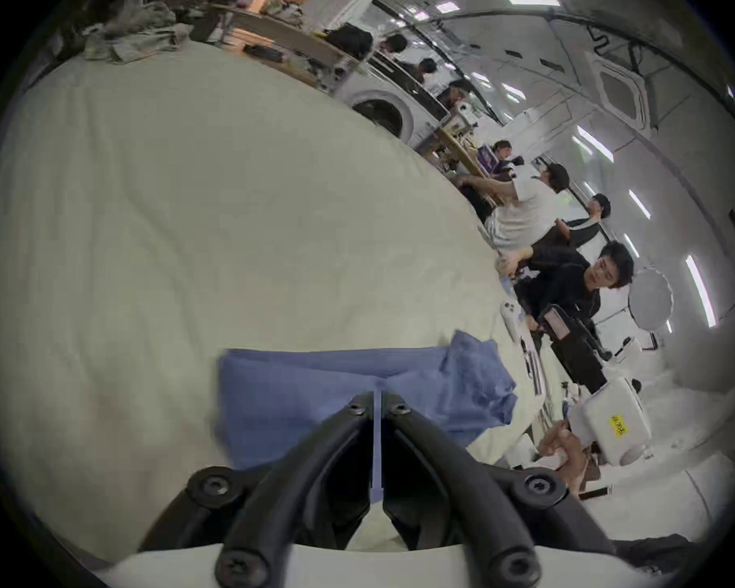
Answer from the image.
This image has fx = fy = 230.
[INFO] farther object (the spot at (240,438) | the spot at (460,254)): the spot at (460,254)
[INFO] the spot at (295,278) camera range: 218 mm
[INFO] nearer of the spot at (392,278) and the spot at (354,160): the spot at (392,278)
